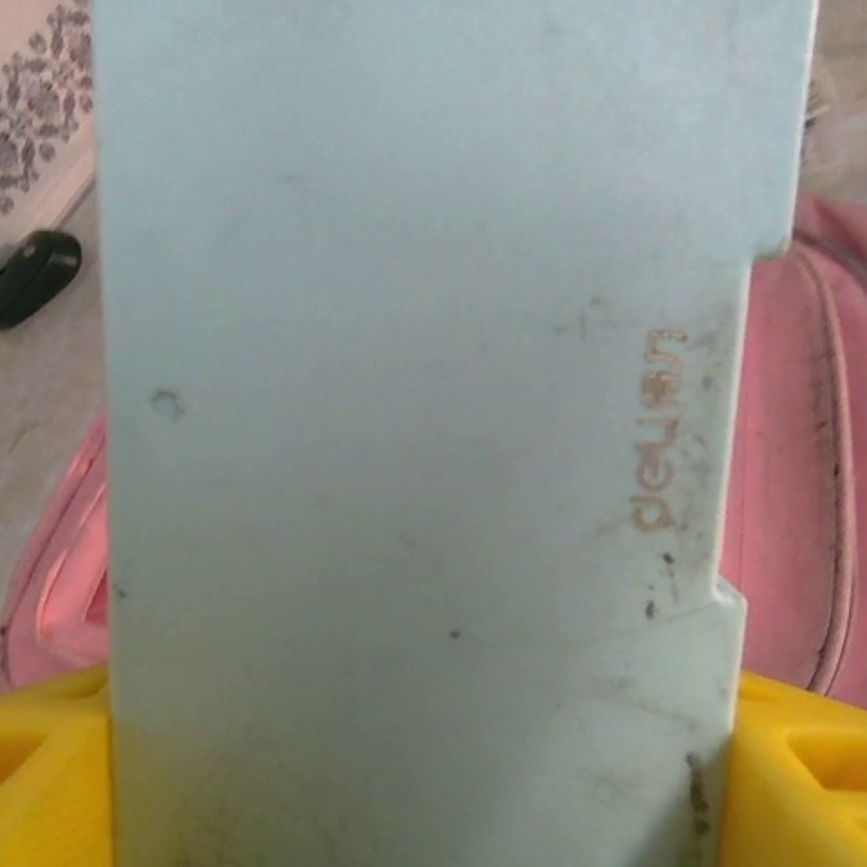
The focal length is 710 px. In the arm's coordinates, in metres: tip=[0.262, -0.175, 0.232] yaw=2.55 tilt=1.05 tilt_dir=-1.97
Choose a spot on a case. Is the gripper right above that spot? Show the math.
Case: pixel (416, 434)
Spot straight below the gripper: (409, 698)
Gap right in the picture ≈ 0.014 m
Gap up in the picture ≈ 0.014 m
Picture right, in the arm's axes = (cos(yaw), sin(yaw)) = (cos(2.55), sin(2.55)) = (-0.830, 0.558)
Picture up, in the arm's axes = (-sin(yaw), cos(yaw)) = (-0.558, -0.830)
Move = gap right × picture right + gap up × picture up = 0.014 × (-0.830, 0.558) + 0.014 × (-0.558, -0.830) = (-0.019, -0.004) m
Target = tip + move = (0.262, -0.175) + (-0.019, -0.004) = (0.243, -0.179) m
Length of the move = √((-0.019)² + (-0.004)²) = 0.019 m
Lined up (within 0.02 m)? 0.019 < 0.02, so yes
